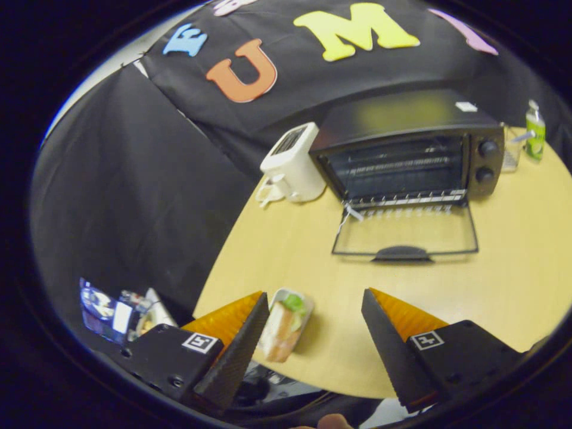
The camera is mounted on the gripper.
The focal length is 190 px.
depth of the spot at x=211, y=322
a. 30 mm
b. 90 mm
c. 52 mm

b

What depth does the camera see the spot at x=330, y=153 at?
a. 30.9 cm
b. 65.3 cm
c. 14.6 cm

a

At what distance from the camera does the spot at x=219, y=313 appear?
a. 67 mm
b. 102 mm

b

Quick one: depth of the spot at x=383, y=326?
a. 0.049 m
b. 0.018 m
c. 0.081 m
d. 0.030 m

c

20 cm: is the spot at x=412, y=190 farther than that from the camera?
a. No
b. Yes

b

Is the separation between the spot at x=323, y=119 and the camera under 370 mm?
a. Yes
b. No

b

